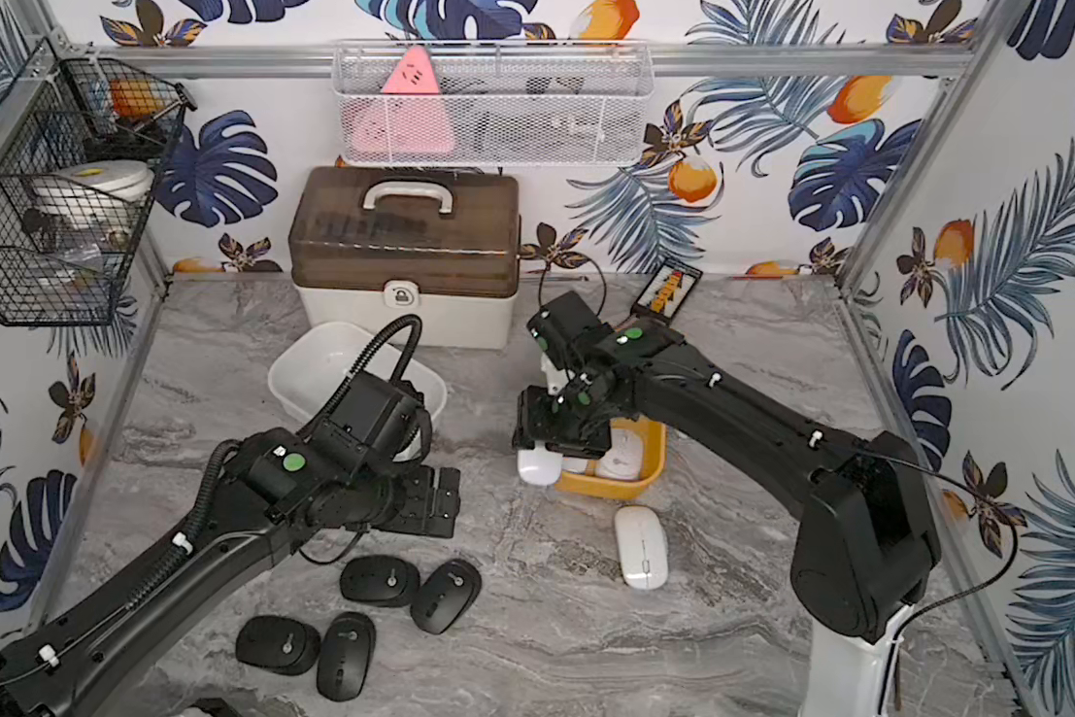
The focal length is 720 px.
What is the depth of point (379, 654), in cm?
85.5
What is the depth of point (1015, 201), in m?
0.90
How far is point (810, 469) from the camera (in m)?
0.52
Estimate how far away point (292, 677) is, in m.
0.83
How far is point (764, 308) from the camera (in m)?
1.21
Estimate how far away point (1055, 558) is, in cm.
83.4
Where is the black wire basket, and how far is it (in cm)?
(44, 225), 95.7 cm
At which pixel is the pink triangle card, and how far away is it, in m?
(408, 119), 0.885 m
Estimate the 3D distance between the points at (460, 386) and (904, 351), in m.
0.69
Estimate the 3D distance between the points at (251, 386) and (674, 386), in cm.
70.9
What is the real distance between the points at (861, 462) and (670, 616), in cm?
42.5
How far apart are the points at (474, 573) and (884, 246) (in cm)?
84.9
